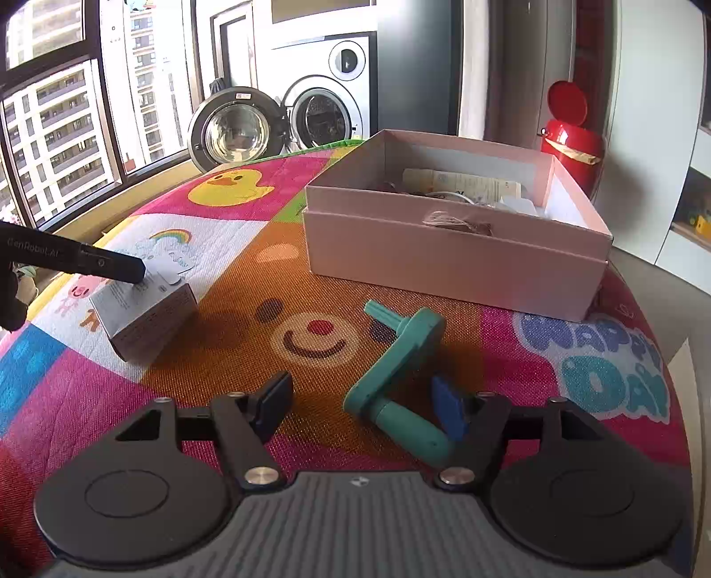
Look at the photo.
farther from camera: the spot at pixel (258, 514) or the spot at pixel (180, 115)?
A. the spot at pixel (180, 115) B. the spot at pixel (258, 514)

A

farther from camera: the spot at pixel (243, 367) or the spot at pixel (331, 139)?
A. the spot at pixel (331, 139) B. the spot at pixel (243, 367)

A

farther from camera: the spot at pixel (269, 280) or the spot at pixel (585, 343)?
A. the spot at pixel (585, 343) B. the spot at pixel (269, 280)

B

